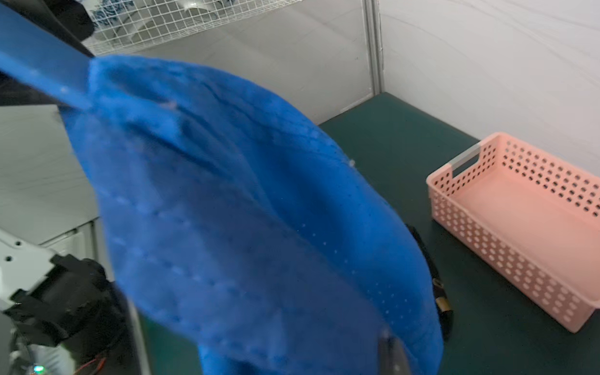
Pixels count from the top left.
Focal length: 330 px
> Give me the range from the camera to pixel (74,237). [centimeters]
77.9 centimeters
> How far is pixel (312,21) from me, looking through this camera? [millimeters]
782 millimeters
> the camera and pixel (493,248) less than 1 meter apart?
yep
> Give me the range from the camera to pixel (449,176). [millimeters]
529 millimeters
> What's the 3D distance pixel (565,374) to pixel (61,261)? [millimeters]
641 millimeters
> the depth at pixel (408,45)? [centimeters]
79.2 centimeters
